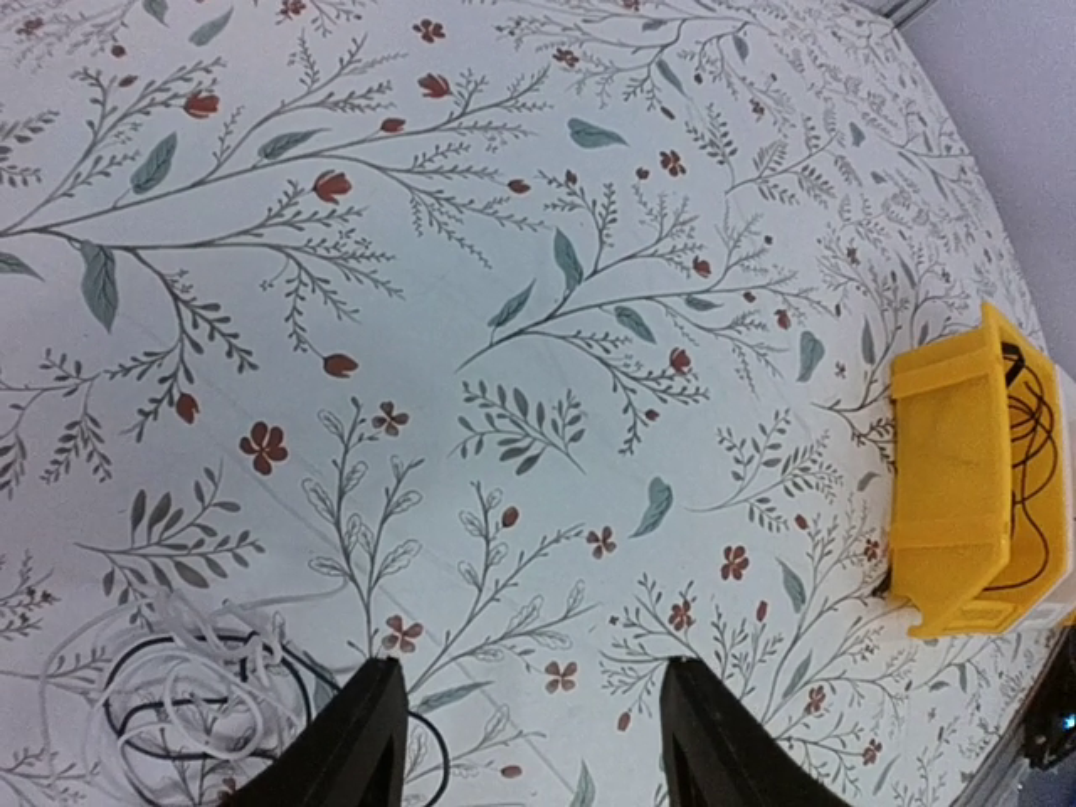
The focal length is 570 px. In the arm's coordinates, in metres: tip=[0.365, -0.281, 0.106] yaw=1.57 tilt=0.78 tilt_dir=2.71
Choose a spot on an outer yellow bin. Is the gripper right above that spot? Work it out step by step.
Outer yellow bin: at (972, 570)
Spot straight below the gripper: (422, 612)
Error right in the image ≈ 0.247 m
Error up in the image ≈ -0.005 m, after correcting for the viewing angle (in raw pixels, the point is above the landing spot)
Image right, in the arm's axes = (cos(yaw), sin(yaw)) = (cos(1.57), sin(1.57)) = (0.001, 1.000)
Image up, in the arm's axes = (-sin(yaw), cos(yaw)) = (-1.000, 0.001)
Move = error right * image right + error up * image up = 0.247 * (0.001, 1.000) + (-0.005) * (-1.000, 0.001) = (0.005, 0.247) m
Goal = tip + move = (0.365, -0.281) + (0.005, 0.247) = (0.370, -0.034) m
Length of the move = sqrt(0.005^2 + 0.247^2) = 0.247 m
Lined up (within 0.02 m)? 0.247 >= 0.02, so no
